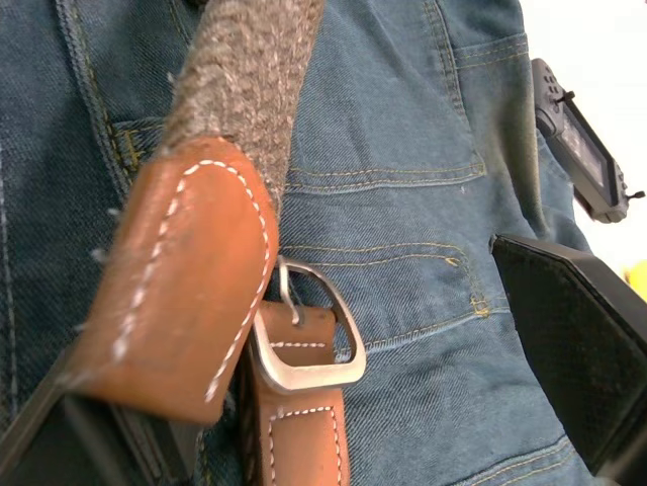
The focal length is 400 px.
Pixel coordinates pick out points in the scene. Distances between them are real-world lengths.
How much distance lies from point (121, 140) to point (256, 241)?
7.0 cm

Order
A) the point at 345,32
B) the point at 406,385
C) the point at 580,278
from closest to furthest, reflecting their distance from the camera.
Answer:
the point at 580,278, the point at 406,385, the point at 345,32

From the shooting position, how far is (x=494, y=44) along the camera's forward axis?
27.1cm

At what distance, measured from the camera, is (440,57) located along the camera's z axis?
0.277m

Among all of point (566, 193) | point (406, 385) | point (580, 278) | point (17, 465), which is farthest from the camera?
point (566, 193)

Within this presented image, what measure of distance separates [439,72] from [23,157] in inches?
10.01

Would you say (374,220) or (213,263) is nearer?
(213,263)

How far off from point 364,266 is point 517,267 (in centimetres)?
7.3

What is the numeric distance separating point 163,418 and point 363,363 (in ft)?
0.230

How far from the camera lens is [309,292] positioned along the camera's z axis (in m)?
0.135

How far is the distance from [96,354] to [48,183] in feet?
0.220

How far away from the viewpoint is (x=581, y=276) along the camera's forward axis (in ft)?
0.227

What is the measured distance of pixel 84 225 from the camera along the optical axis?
0.102 m

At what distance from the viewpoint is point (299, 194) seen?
5.88 inches

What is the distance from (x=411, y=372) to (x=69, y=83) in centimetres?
14.5

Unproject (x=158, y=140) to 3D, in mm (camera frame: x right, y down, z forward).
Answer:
(-50, -29, 119)

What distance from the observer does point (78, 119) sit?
0.108 metres

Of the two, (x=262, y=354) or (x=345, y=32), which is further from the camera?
(x=345, y=32)

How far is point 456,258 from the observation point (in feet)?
0.646

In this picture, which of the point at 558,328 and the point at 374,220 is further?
the point at 374,220

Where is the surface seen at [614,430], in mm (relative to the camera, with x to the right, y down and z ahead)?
(46, 31, 62)

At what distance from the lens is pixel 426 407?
148mm

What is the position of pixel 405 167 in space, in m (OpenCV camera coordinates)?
(0.041, -0.035, 0.199)
